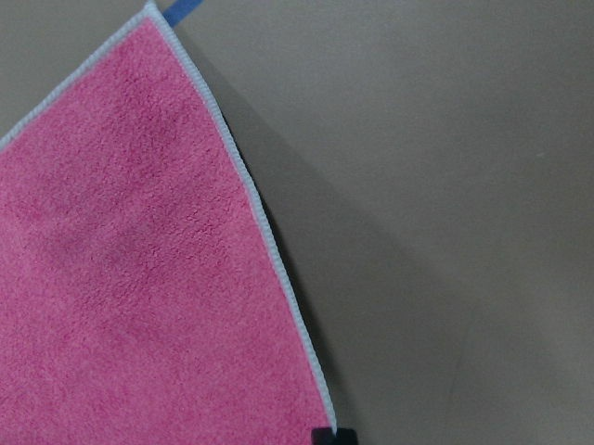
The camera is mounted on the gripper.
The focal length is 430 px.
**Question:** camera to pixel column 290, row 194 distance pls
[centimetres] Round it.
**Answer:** 22

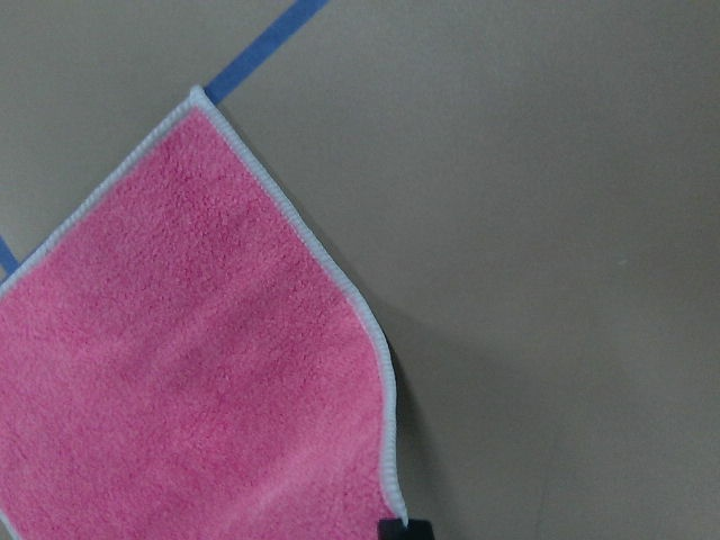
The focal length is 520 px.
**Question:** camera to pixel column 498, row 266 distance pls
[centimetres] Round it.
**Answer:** 22

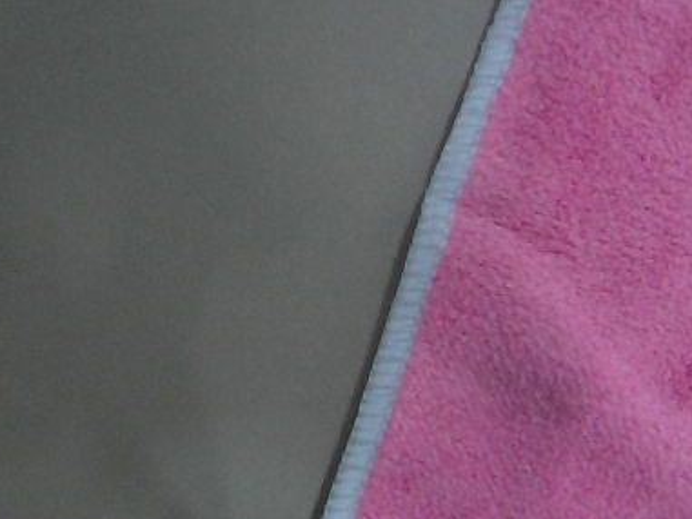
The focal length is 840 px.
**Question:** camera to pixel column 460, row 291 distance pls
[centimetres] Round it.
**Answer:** 18

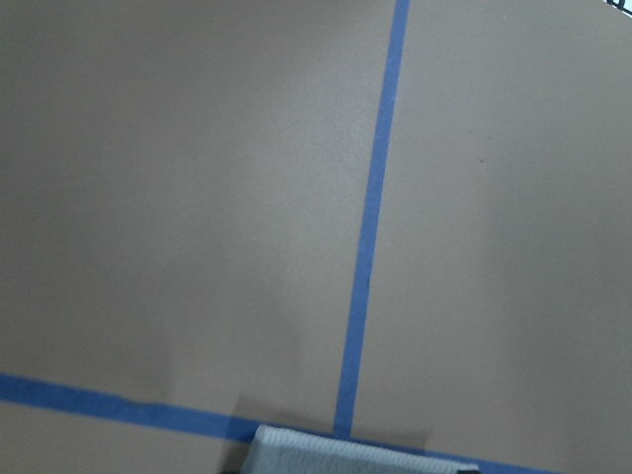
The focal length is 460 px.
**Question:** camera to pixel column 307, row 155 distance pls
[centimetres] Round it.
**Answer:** 26

